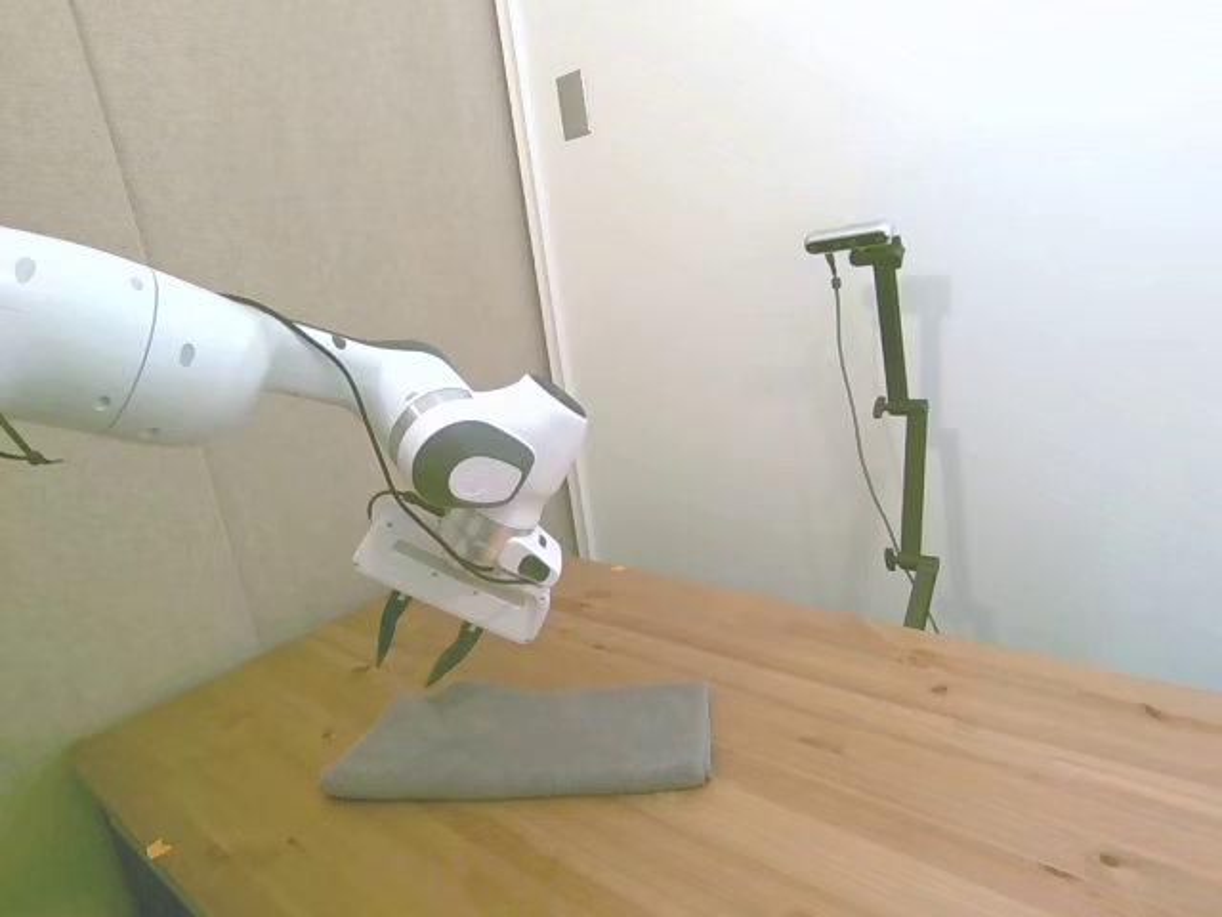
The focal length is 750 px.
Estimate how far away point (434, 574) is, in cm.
74.0
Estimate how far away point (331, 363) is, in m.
0.634
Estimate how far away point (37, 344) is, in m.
0.397
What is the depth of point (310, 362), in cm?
61.8
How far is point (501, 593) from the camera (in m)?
0.755
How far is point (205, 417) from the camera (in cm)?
47.1
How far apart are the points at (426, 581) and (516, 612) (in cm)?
9.5
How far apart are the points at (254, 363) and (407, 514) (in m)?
0.263
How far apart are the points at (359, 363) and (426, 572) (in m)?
0.215
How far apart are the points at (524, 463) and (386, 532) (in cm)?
17.0
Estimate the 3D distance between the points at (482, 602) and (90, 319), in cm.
43.6
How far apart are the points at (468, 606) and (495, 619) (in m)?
0.031
